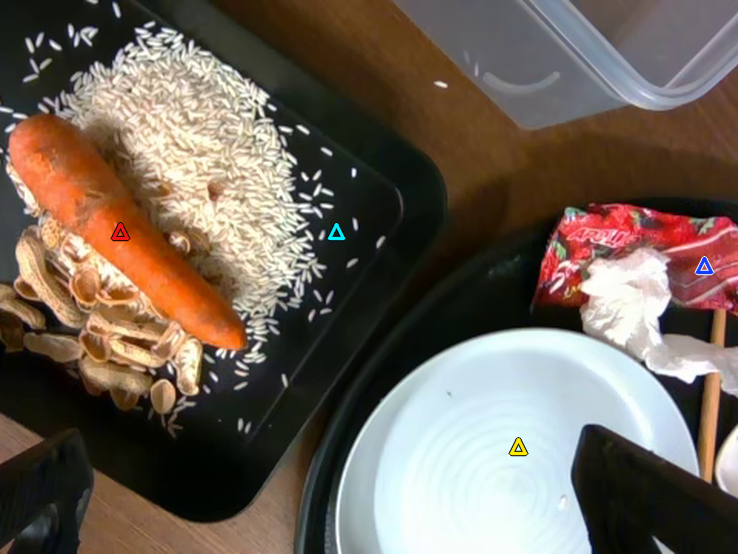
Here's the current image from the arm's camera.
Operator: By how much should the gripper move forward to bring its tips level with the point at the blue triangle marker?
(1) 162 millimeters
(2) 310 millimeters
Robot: 1
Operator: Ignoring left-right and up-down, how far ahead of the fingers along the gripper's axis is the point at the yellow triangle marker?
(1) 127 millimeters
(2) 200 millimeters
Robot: 1
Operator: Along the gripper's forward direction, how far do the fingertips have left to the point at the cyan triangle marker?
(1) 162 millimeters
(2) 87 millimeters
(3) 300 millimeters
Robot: 1
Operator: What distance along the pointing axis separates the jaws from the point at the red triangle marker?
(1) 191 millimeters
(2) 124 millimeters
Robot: 2
